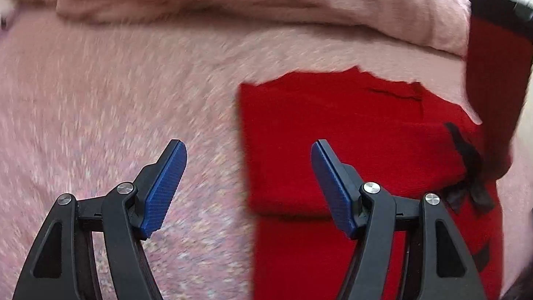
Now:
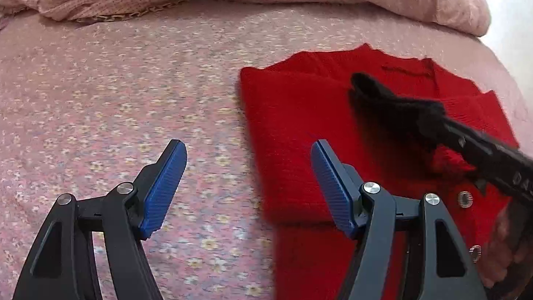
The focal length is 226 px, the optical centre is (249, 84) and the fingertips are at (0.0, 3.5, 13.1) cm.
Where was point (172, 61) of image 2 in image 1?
[181, 69]
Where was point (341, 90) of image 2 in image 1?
[330, 107]
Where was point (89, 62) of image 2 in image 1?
[105, 62]
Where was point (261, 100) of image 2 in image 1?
[256, 110]
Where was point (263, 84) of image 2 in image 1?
[259, 97]
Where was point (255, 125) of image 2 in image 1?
[249, 131]
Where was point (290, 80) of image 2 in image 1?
[284, 95]
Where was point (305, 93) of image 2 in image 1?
[294, 108]
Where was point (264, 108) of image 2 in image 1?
[258, 117]
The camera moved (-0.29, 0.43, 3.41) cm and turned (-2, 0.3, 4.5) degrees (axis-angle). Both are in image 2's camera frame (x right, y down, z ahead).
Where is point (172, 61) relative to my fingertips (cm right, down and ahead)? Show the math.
In image 1: (181, 69)
Lens distortion: small
Without the rotation = (181, 69) rotated by (2, -0.3, -4.5) degrees = (178, 66)
Parallax in x = 178 − 172 = 6 px, too small to triangulate
Estimated depth ≈ 24.1 cm
Right of the camera ≈ -8.6 cm
Down from the camera ≈ -2.6 cm
From the fingertips = (right, down, depth) − fingertips = (-8.6, -2.6, 24.1) − (0.0, 3.5, 13.1) = (-8.6, -6.1, 11.0) cm
If I closed now, would that point be between the fingertips? no
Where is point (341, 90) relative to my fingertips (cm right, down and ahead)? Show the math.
In image 1: (330, 107)
Lens distortion: too large to triangulate
Estimated depth ≈ 19.9 cm
Right of the camera ≈ 8.5 cm
Down from the camera ≈ 0.6 cm
From the fingertips = (right, down, depth) − fingertips = (8.5, 0.6, 19.9) − (0.0, 3.5, 13.1) = (8.5, -2.9, 6.8) cm
If I closed now, would that point be between the fingertips? no
